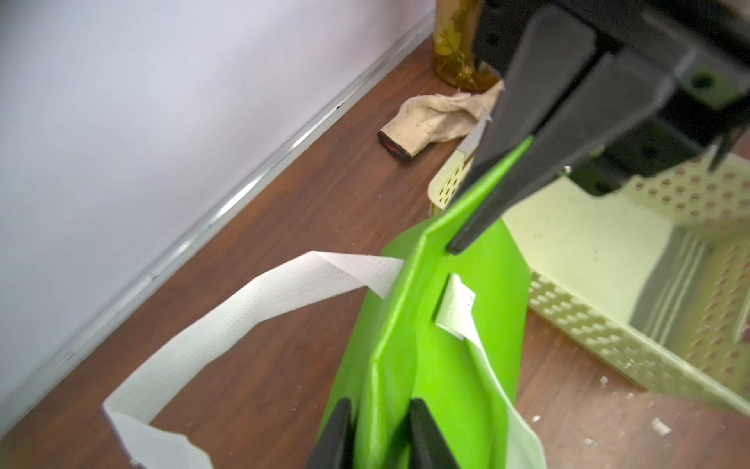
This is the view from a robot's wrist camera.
The beige glove on the left side of the tool? True or false?
False
By how much should the gripper move forward to bring its tips level with the beige glove? Answer in a sentence.
The forward offset of the beige glove from the gripper's fingertips along the approach axis is 14.3 inches.
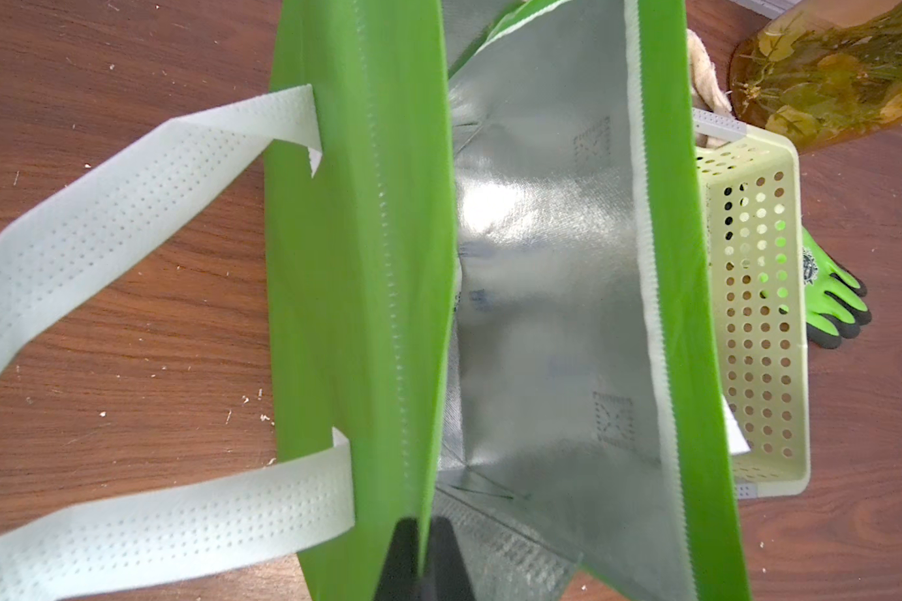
The white strap handle near (29,265) on the left side of the tool? True or false?
True
By how much should the gripper move forward to bring its tips level with the white strap handle near (29,265)? Answer in a sentence.
The forward offset of the white strap handle near (29,265) from the gripper's fingertips along the approach axis is 1.0 inches.
